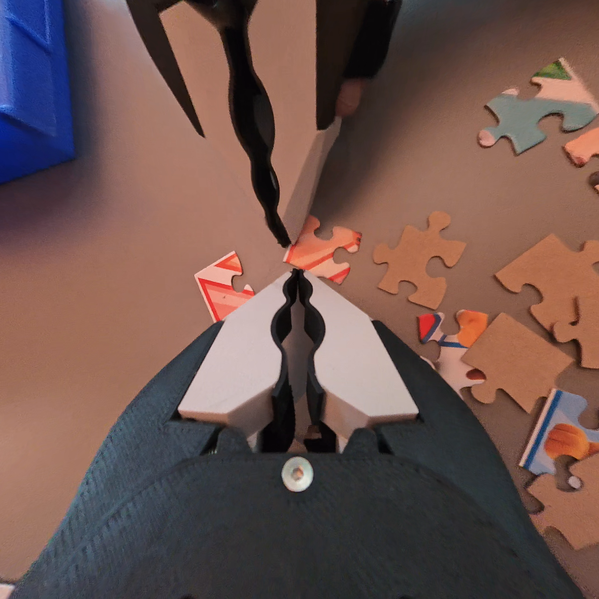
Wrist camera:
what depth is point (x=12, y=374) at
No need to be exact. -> approximately 8 in
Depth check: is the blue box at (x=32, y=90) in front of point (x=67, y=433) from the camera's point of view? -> yes
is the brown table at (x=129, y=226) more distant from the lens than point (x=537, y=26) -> yes
